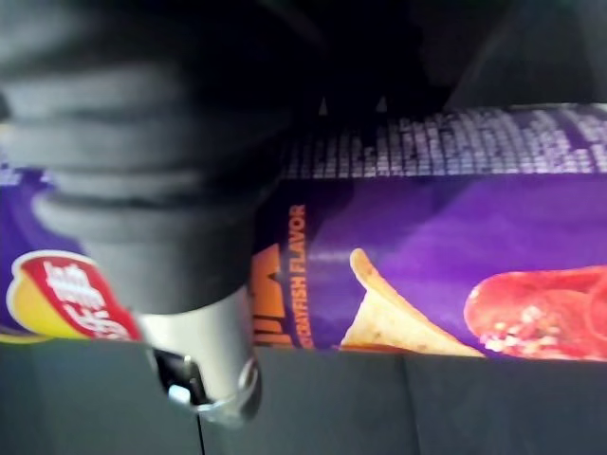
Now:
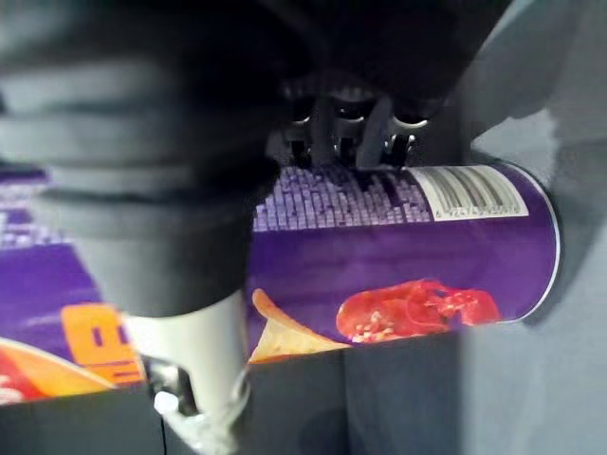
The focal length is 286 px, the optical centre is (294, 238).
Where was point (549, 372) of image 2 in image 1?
out of view
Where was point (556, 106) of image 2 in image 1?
out of view
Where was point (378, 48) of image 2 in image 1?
out of view
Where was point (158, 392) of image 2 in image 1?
on the gripper
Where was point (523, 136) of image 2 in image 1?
out of view
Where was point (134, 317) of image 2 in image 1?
on the gripper
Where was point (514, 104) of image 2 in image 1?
out of view
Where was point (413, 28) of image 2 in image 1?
out of view
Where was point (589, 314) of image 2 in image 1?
out of view
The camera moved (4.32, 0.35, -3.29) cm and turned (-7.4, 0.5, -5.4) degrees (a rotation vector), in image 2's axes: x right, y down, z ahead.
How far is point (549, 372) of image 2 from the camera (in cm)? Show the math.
In image 1: out of view, so can't triangulate
Estimated depth ~ 13.4 cm
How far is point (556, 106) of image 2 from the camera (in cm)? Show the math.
In image 1: out of view, so can't triangulate
Estimated depth ~ 11.9 cm
